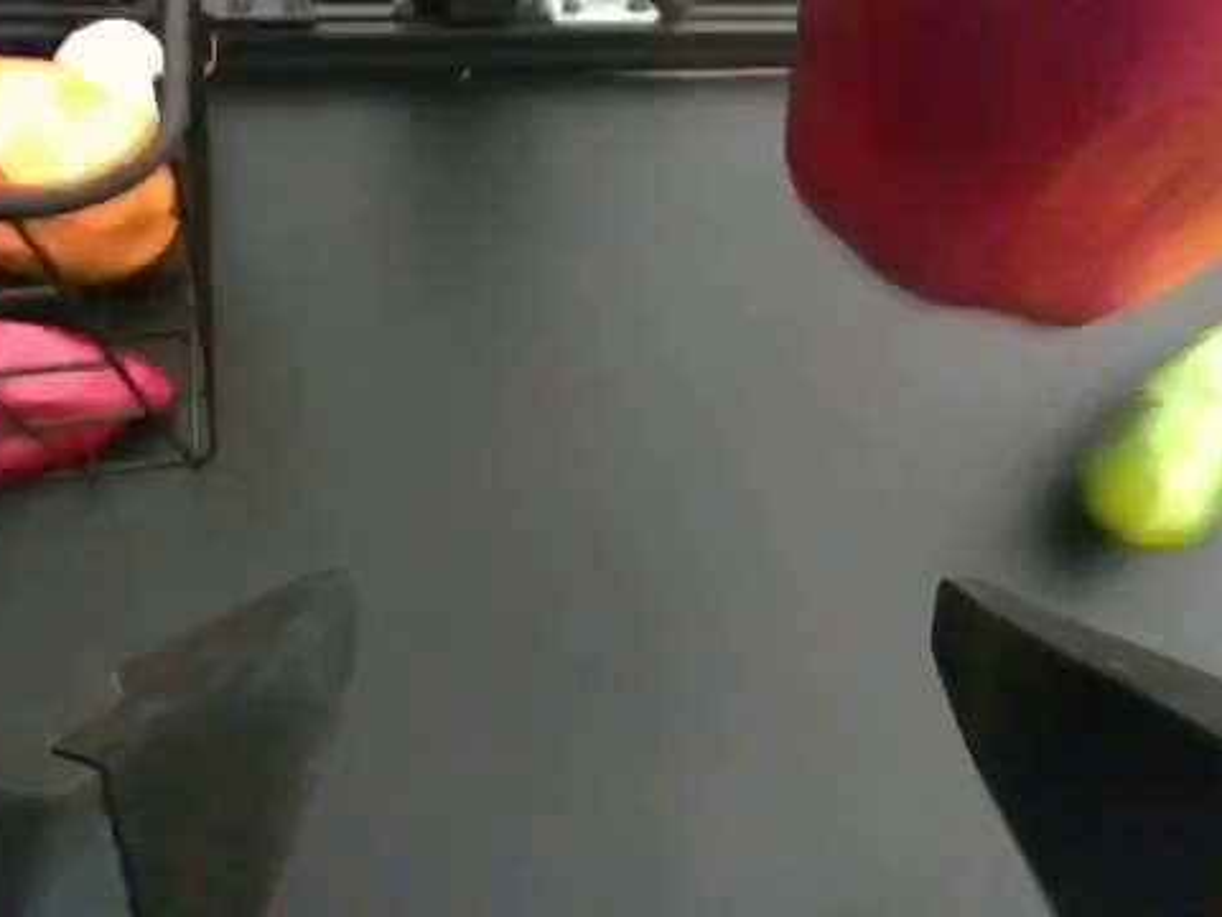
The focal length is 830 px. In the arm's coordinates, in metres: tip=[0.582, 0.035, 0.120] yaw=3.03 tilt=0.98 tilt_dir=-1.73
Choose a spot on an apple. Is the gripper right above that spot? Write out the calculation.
Apple: pixel (1057, 141)
Spot straight below the gripper: (584, 808)
Offset right in the image: about 0.035 m
Offset up in the image: about 0.029 m
Image right, in the arm's axes = (cos(yaw), sin(yaw)) = (cos(3.03), sin(3.03)) = (-0.994, 0.111)
Image up, in the arm's axes = (-sin(yaw), cos(yaw)) = (-0.111, -0.994)
Move = offset right * image right + offset up * image up = 0.035 * (-0.994, 0.111) + 0.029 * (-0.111, -0.994) = (-0.038, -0.025) m
Target = tip + move = (0.582, 0.035) + (-0.038, -0.025) = (0.544, 0.010) m
Length of the move = sqrt((-0.038)^2 + (-0.025)^2) = 0.045 m
Lined up (within 0.02 m)? 0.045 >= 0.02, so no
